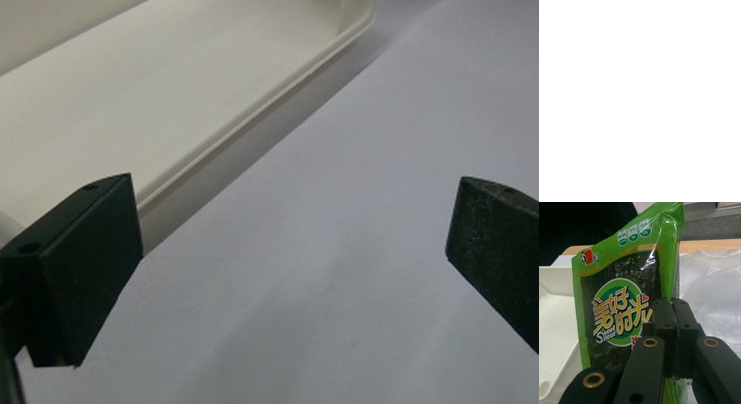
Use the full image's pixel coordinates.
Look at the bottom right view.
Operator: How far away does the green packet @ (622, 306) sit from the point where this was shot? Give it in mm. A rough figure will do. Write numbers in words.
Robot: One hundred forty-five millimetres.
Operator: How far away does point (602, 217) sit from the point where this was shot? Give it in mm. A rough figure will do. Write numbers in words.
Robot: One thousand three hundred ninety-nine millimetres.
Operator: How far away does point (611, 245) sit from the point where this was shot? Give it in mm. A rough figure will do. Write numbers in words.
Robot: One hundred fifty-one millimetres.
Operator: How far away does point (644, 292) sit from the point where this was shot? Give it in mm. A rough figure will do. Write numbers in words.
Robot: One hundred thirty-one millimetres.
Operator: How far away does point (600, 312) sit from the point where this was shot? Give it in mm. A rough figure will do. Write numbers in words.
Robot: One hundred sixty-three millimetres.
Operator: How far away does point (539, 210) sit from the point where this was shot? Give it in mm. A rough figure will do. Write numbers in words.
Robot: One thousand twenty millimetres.
Operator: What's the z-distance of point (697, 358) from the camera? Give it in mm. A rough figure will do. Write numbers in words.
Robot: Sixty-eight millimetres.
Operator: Now find how far the green packet @ (622, 306) is from point (611, 245). Give it in mm. A rough figure will do. Write numbers in words.
Robot: Fifty-one millimetres.
